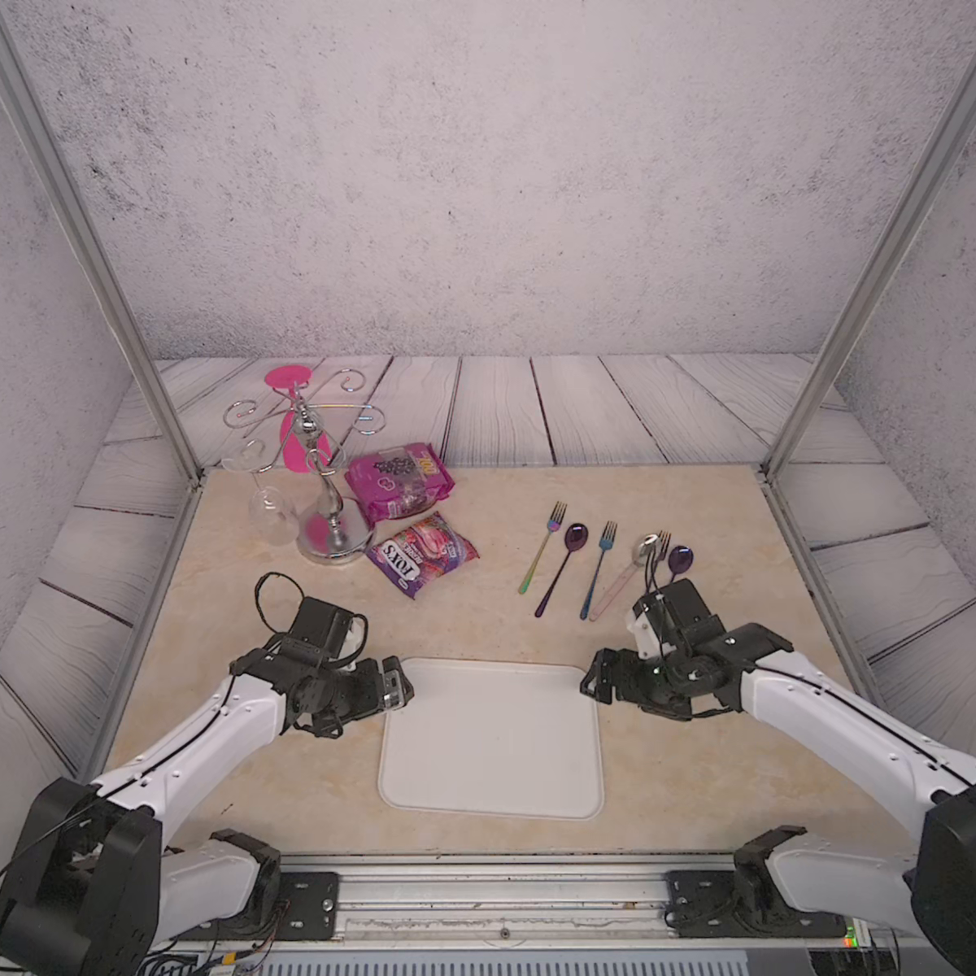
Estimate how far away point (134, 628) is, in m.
1.063
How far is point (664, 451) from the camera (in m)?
1.253
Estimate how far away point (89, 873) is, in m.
0.465
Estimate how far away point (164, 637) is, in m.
1.006
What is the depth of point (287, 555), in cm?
110.2
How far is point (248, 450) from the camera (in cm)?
87.4
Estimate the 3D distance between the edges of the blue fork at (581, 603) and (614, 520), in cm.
18.2
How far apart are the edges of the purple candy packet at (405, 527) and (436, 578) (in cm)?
11.3
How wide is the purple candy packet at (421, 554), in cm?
14.3
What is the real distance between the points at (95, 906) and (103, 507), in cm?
69.7
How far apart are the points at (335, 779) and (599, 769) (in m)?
0.365
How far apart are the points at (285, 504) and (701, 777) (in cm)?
72.2
